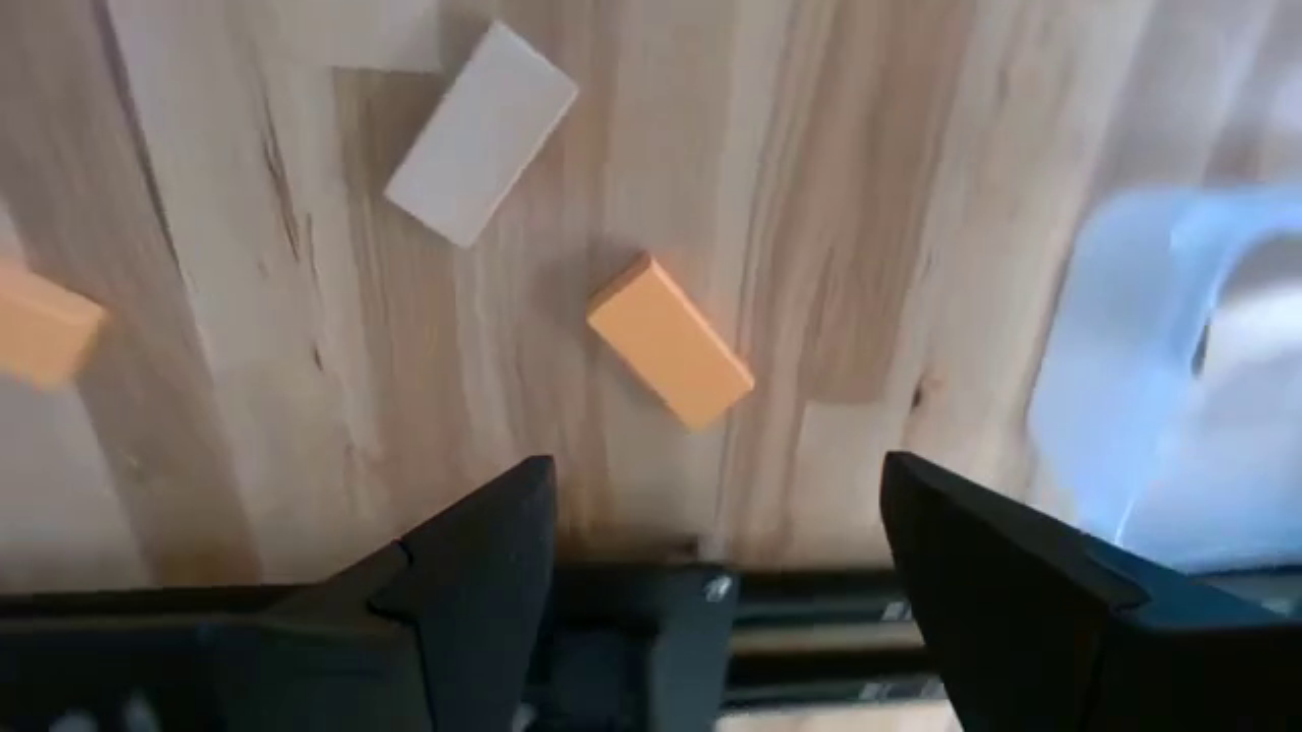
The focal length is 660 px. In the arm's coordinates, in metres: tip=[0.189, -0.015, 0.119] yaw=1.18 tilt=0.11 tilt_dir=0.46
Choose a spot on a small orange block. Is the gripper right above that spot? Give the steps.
Small orange block: pixel (643, 316)
Where the gripper would land: (662, 261)
Offset right in the picture ≈ -0.007 m
Offset up in the picture ≈ -0.018 m
Picture right, in the arm's axes = (cos(yaw), sin(yaw)) = (cos(1.18), sin(1.18)) = (0.381, 0.925)
Picture up, in the arm's axes = (-sin(yaw), cos(yaw)) = (-0.925, 0.381)
Move = offset right × picture right + offset up × picture up = -0.007 × (0.381, 0.925) + (-0.018) × (-0.925, 0.381) = (0.014, -0.013) m
New position = tip + move = (0.189, -0.015) + (0.014, -0.013) = (0.203, -0.028) m
Length of the move = √(0.014² + (-0.013)²) = 0.019 m
Lined up (within 0.02 m)? 0.019 < 0.02, so yes
